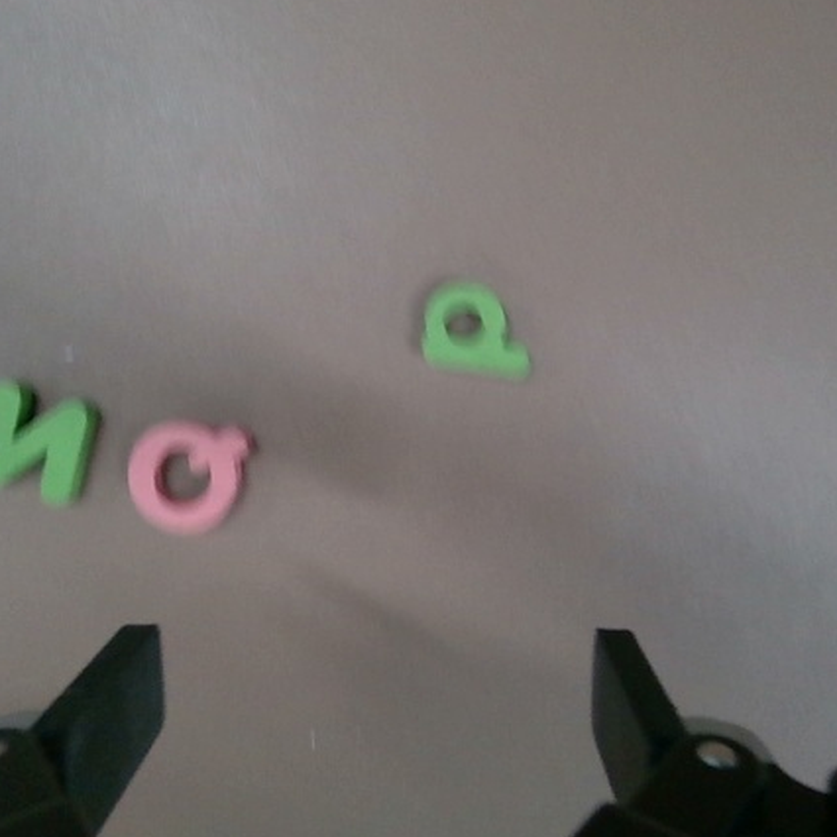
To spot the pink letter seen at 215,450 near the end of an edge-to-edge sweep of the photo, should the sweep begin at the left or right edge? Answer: right
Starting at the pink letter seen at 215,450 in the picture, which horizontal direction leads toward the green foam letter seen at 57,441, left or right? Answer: left
